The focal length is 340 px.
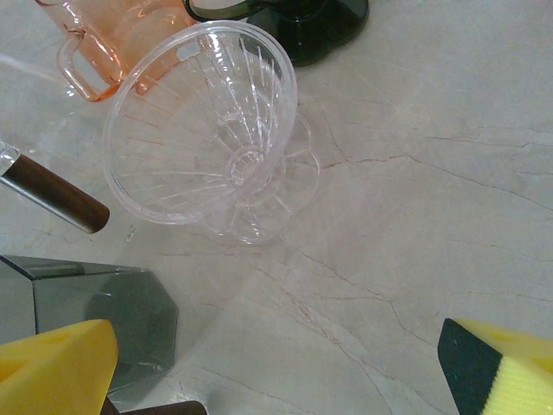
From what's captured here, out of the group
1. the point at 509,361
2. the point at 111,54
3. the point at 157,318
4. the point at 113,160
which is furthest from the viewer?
the point at 111,54

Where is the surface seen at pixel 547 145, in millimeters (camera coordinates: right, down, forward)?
(146, -34, 179)

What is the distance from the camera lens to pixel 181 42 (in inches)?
7.11

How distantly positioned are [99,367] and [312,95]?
8.10 inches

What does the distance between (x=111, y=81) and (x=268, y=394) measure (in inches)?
10.47

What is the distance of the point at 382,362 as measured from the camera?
178mm

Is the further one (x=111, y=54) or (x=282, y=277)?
(x=111, y=54)

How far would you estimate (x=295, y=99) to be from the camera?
15.0 cm

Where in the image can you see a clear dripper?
(207, 130)

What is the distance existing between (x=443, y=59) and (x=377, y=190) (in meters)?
0.094

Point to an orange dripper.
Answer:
(112, 43)

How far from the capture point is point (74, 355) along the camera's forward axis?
76mm

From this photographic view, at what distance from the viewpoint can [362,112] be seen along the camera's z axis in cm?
22.1

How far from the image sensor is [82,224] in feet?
0.725

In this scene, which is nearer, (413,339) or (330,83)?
(413,339)

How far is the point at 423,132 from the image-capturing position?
8.01 inches

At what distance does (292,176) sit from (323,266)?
0.063m

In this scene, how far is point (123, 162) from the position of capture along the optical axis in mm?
179

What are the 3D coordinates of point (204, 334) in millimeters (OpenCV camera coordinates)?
(-44, 80, 217)
